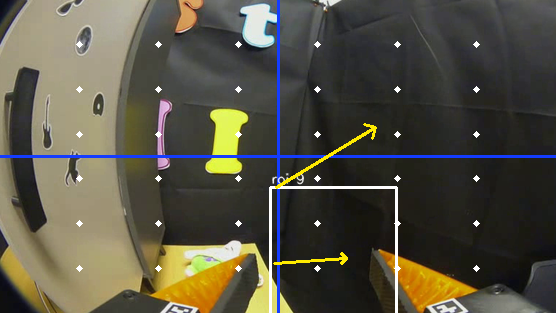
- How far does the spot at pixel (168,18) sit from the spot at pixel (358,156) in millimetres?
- 817 mm
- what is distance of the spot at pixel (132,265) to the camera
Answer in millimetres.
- 412 mm
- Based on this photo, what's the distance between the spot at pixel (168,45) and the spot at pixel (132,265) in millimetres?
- 720 mm
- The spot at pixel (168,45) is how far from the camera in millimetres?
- 626 mm
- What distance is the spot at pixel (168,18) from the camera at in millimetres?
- 506 mm
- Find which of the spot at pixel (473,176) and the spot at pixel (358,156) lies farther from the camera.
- The spot at pixel (358,156)
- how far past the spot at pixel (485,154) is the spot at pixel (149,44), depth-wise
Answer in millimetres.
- 68 mm
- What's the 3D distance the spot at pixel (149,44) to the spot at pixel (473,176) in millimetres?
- 837 mm
